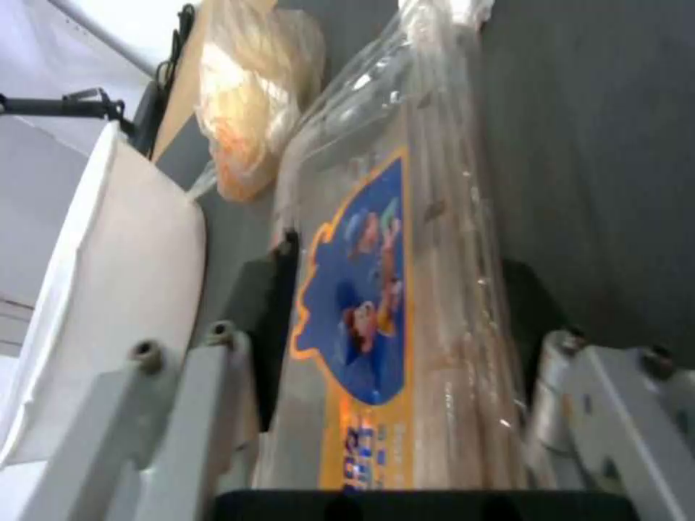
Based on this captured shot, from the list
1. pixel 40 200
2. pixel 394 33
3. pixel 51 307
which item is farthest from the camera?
pixel 40 200

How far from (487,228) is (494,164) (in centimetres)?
2.3

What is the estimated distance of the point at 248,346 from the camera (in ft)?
0.297

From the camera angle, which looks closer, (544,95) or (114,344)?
(544,95)

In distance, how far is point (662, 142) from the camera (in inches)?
4.12

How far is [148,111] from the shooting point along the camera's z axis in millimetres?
701

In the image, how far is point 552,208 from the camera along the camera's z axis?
12.1cm

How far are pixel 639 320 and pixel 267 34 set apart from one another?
0.222 metres

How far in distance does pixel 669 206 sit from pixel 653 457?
67mm

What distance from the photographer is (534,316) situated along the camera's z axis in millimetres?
96

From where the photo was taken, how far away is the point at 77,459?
6.2 centimetres

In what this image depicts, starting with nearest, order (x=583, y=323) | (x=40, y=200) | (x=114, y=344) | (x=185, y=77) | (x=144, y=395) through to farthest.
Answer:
(x=144, y=395) → (x=583, y=323) → (x=114, y=344) → (x=185, y=77) → (x=40, y=200)

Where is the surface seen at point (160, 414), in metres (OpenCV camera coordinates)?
(-0.043, 0.027, 0.081)

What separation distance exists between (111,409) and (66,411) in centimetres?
22.1

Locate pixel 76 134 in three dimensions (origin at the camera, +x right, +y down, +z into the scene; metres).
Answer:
(-0.785, -0.273, 1.006)

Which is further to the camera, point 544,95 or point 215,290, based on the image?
point 215,290

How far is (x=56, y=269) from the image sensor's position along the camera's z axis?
0.371 meters

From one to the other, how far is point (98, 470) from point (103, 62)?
0.978 metres

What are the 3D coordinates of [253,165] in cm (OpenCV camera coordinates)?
(-6.4, -4.8, 23.8)

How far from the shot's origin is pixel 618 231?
0.350 ft

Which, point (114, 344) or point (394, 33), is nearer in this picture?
point (394, 33)

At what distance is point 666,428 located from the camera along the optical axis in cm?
6.4

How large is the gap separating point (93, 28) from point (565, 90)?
1.000 meters
